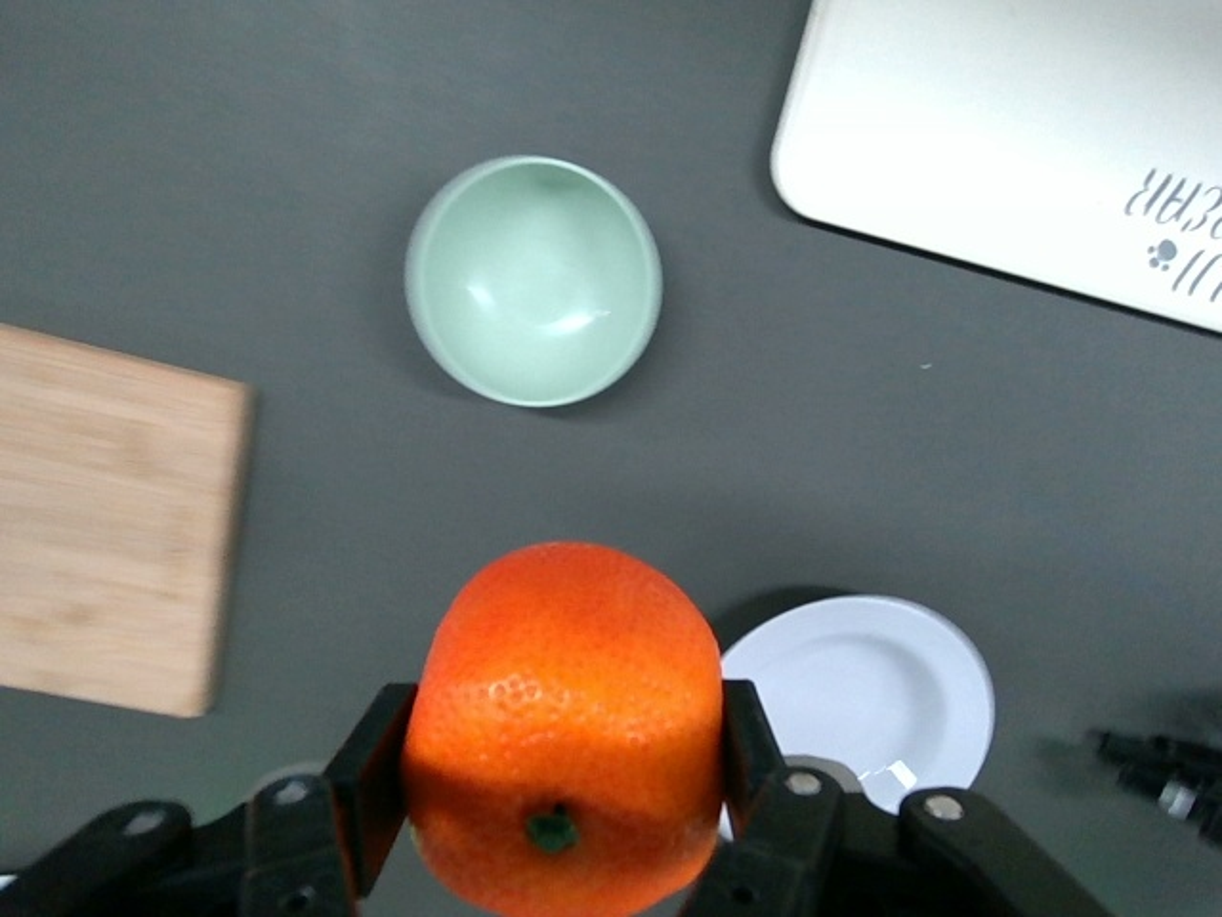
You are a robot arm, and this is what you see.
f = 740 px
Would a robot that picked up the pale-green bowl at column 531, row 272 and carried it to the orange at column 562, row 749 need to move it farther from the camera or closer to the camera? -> Closer
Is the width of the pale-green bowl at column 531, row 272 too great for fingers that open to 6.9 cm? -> Yes
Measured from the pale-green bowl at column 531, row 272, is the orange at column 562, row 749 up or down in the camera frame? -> Down
